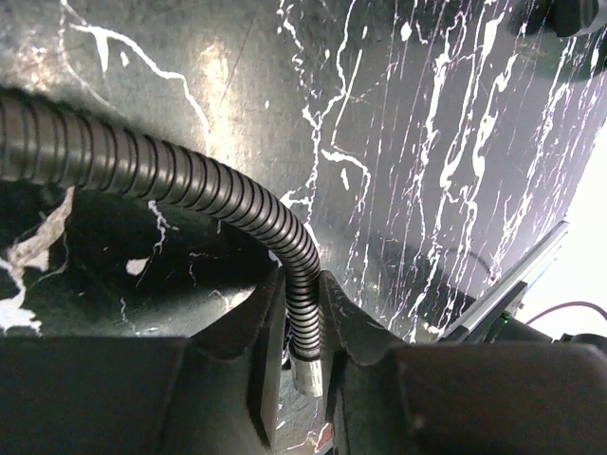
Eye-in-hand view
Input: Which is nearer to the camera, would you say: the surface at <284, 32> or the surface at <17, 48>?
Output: the surface at <17, 48>
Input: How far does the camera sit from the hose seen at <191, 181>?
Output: 0.098 m
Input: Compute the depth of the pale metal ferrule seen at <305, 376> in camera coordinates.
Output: 0.170 m
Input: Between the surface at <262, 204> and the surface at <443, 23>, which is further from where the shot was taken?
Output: the surface at <443, 23>
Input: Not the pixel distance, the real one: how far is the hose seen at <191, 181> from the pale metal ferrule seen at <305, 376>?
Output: 0.112 m
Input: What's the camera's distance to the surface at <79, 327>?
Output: 0.103 m
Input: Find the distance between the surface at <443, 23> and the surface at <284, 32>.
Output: 0.094 m
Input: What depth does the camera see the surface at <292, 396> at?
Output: 0.200 m
